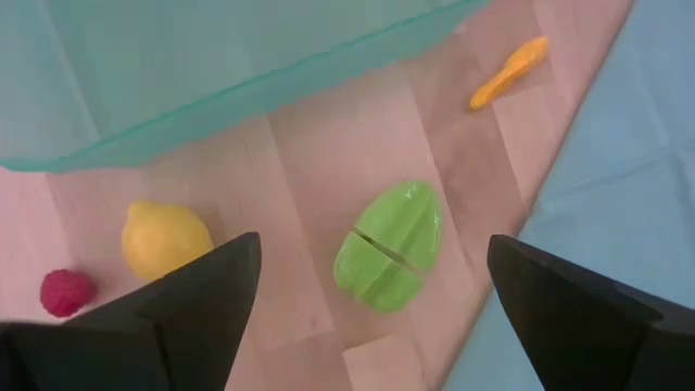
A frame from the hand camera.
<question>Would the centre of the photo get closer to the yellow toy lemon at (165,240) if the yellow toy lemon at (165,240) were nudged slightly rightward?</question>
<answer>yes</answer>
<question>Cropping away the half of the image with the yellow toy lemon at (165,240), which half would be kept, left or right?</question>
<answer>right</answer>
